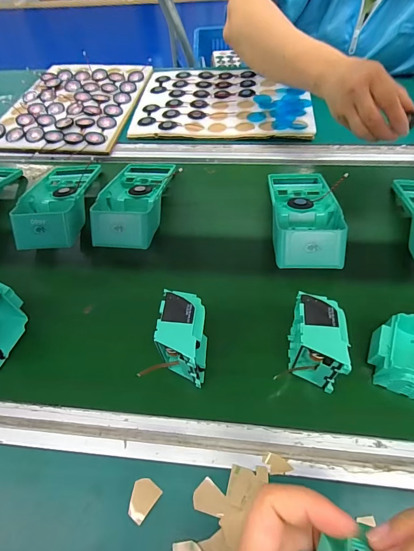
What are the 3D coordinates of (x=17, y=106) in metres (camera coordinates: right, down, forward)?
(-0.368, -0.328, 0.649)

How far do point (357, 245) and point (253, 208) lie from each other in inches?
6.05

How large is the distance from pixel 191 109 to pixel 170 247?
1.048ft

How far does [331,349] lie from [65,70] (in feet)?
2.685

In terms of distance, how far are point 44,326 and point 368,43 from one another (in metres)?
0.727

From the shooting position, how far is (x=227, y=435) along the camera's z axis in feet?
1.027

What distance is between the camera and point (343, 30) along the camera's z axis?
607 mm

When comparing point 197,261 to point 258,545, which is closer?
point 258,545

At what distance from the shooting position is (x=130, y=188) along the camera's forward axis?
50.7cm

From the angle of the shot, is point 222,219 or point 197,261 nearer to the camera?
point 197,261

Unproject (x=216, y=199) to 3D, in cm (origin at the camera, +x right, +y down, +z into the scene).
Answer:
(1.4, -11.7, 51.4)

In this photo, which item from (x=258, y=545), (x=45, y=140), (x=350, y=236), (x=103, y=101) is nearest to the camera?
(x=258, y=545)

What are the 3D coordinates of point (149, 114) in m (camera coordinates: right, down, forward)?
(-0.108, -0.301, 0.624)

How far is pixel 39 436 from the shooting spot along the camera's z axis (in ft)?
1.060

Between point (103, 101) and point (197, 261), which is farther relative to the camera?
point (103, 101)

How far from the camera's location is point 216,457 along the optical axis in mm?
303

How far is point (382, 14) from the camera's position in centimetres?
59.9

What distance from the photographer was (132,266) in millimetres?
433

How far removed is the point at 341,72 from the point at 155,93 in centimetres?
38.6

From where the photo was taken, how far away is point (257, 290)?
406 millimetres

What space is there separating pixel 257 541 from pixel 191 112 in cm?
63.1

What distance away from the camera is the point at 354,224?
0.474m

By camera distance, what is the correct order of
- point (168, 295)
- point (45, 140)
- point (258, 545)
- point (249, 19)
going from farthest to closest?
point (45, 140), point (249, 19), point (168, 295), point (258, 545)
